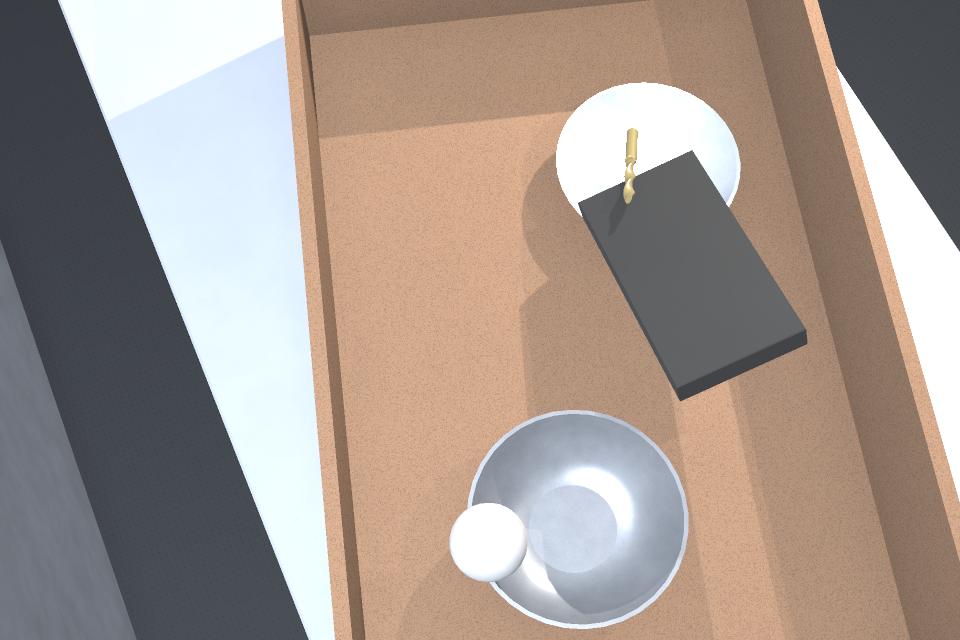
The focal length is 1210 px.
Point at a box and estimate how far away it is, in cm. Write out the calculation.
Position in the image: (691, 276)
Opposite edges: (630, 306), (750, 242)
Span in pixels = √((750 − 630)² + (306 − 242)²) = 136 px
Physical span ≈ 9.7 cm
Distance from the camera = focal length × physical span ÷ span in pixels = 1210 × 9.7 ÷ 136 = 86.3 cm
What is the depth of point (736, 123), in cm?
100.3
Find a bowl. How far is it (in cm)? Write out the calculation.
Position in the image: (586, 517)
Opposite edges: (550, 412), (612, 623)
Span in pixels = √((612 − 550)² + (623 − 412)²) = 220 px
Physical span ≈ 15.2 cm
Distance from the camera = focal length × physical span ÷ span in pixels = 1210 × 15.2 ÷ 220 = 83.6 cm
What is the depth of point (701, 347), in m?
0.825
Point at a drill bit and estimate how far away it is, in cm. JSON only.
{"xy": [630, 161], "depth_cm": 92.7}
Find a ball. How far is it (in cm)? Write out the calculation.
Position in the image: (488, 542)
Opposite edges: (461, 515), (515, 569)
Span in pixels = √((515 − 461)² + (569 − 515)²) = 76 px
Physical span ≈ 5.0 cm
Distance from the camera = focal length × physical span ÷ span in pixels = 1210 × 5.0 ÷ 76 = 79.6 cm
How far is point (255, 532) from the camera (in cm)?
170.7
